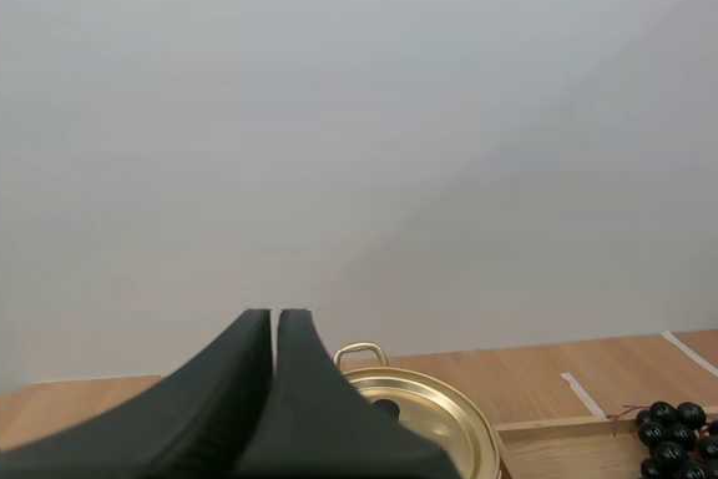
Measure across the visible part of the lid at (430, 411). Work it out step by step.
Actual span ≈ 16.5 cm
Edges: (360, 343), (496, 475)
Span in pixels = √((496 - 360)² + (475 - 343)²) = 190 px
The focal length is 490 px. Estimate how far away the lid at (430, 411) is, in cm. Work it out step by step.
Depth = focal length · actual span / span in pixels = 490 · 16.5 / 190 = 42.6 cm
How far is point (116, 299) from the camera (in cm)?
54.1
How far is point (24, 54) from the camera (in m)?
0.443
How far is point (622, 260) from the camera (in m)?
0.572
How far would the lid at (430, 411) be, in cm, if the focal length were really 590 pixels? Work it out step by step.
Depth = focal length · actual span / span in pixels = 590 · 16.5 / 190 = 51.2 cm
